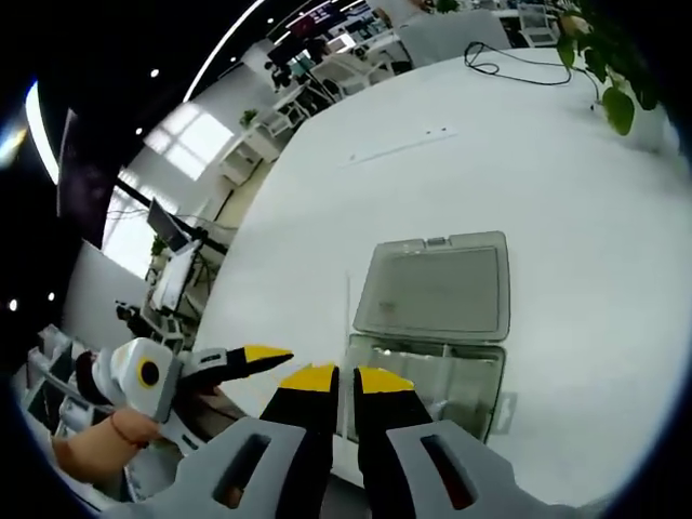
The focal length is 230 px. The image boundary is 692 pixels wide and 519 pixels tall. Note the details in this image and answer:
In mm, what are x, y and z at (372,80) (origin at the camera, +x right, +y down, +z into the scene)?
(216, -1559, 1472)

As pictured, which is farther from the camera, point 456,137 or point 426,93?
point 426,93

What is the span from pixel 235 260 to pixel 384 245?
544mm

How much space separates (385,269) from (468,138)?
11.61 inches

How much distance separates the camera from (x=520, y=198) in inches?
8.98

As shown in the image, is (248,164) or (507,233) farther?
(248,164)

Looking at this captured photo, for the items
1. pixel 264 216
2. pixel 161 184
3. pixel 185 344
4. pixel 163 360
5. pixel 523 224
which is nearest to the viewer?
pixel 163 360

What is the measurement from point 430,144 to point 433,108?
16.5 centimetres

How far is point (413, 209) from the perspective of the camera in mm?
332

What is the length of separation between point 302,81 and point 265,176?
186.8cm

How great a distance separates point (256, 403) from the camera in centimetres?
33.2

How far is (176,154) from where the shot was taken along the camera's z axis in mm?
3464

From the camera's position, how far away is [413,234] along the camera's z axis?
0.31 meters

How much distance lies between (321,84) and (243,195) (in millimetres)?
2472

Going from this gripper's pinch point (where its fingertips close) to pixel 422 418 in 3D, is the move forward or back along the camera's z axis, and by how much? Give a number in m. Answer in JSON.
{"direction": "back", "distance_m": 0.063}

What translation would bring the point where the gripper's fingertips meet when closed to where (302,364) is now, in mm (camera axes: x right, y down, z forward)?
(-72, 91, 193)

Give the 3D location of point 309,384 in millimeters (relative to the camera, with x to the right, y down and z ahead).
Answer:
(-15, 49, 83)

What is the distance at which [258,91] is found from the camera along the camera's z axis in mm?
4540

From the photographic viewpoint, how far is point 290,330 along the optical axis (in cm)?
36.8

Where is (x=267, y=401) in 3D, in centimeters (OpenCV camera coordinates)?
(-13.5, 23.4, 32.1)

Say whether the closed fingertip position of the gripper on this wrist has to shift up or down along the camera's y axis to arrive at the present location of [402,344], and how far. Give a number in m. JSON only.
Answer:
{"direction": "down", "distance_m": 0.029}

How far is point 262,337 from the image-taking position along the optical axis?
1.327 ft

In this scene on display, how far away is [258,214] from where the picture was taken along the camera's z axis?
0.71 meters

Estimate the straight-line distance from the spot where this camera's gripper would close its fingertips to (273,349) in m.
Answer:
0.13

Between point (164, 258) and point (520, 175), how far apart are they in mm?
3397

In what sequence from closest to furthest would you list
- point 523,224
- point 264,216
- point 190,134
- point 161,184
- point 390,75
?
point 523,224 < point 264,216 < point 390,75 < point 161,184 < point 190,134
